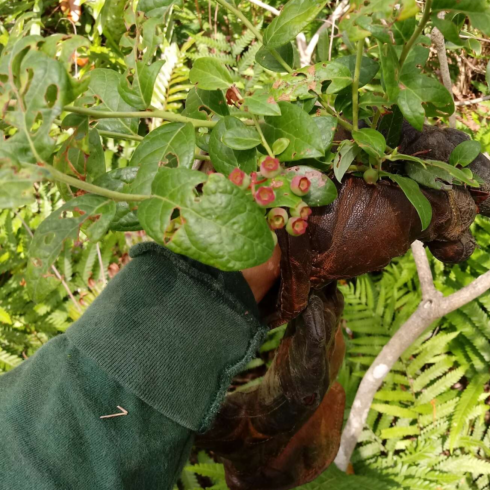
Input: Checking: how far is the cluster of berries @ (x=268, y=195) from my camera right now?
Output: 397 mm.
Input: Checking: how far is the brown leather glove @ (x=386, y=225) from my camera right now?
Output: 492 mm.
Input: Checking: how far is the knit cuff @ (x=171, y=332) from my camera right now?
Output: 484 mm.
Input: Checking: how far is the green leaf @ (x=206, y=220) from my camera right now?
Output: 363 mm.
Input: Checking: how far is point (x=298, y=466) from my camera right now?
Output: 649 mm.
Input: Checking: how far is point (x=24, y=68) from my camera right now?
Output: 351 mm.
